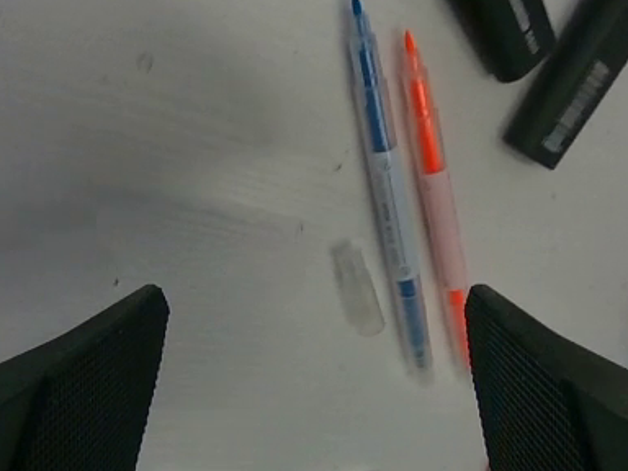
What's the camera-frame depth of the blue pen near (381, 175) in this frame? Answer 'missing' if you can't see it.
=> 19.4cm.
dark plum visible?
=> Nope.
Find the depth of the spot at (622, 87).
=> 23.0cm.
